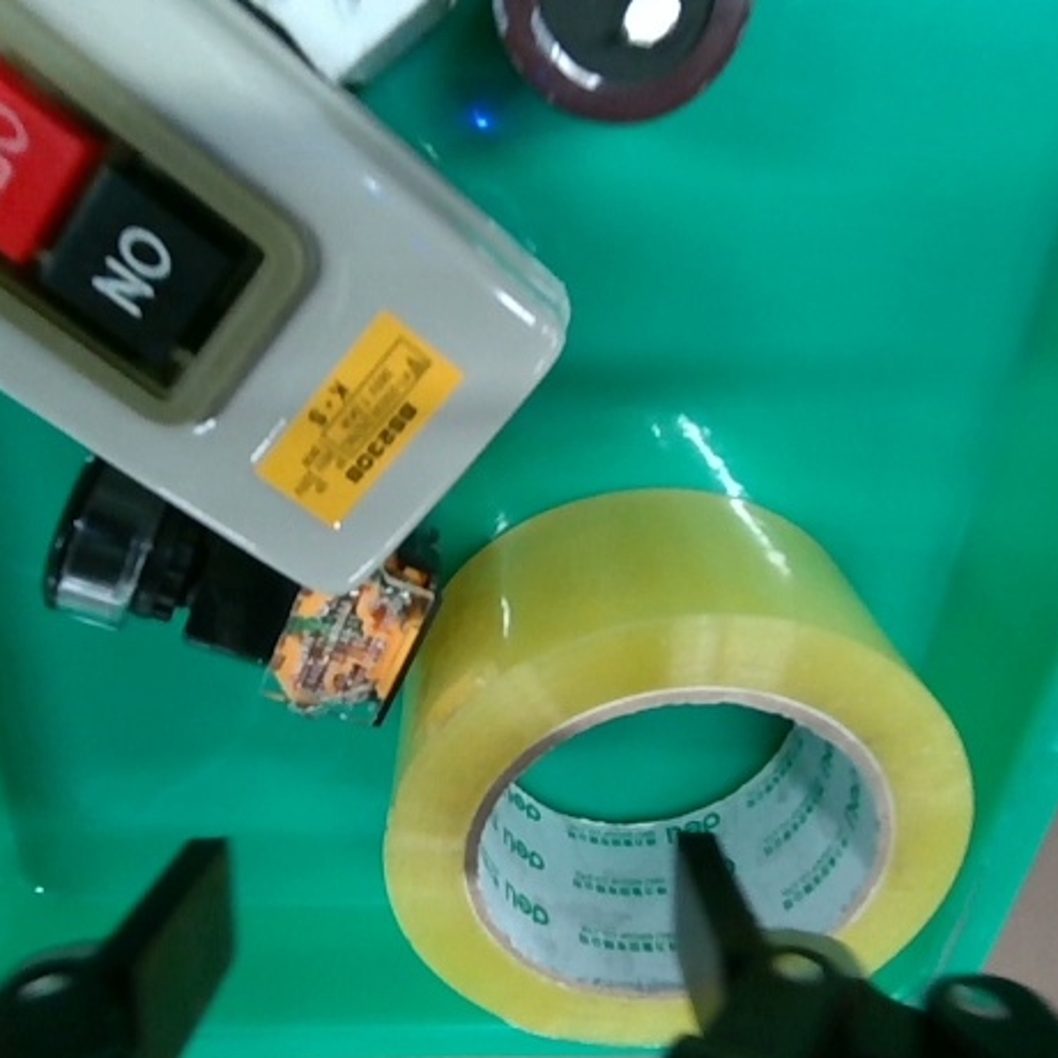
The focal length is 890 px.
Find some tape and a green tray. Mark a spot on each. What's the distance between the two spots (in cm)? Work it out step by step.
Tape: at (612, 608), depth ≈ 15.3 cm
Green tray: at (905, 288), depth ≈ 16.5 cm
Difference in the image plane ≈ 8.1 cm
Depth difference = 16.5 − 15.3 = 1.2 cm
Straight-line distance = √(difference in the image plane² + depth difference²) = √(8.1² + 1.2²) = 8.2 cm
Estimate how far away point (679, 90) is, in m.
0.10
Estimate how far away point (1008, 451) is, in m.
0.18
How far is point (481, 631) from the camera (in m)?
0.16
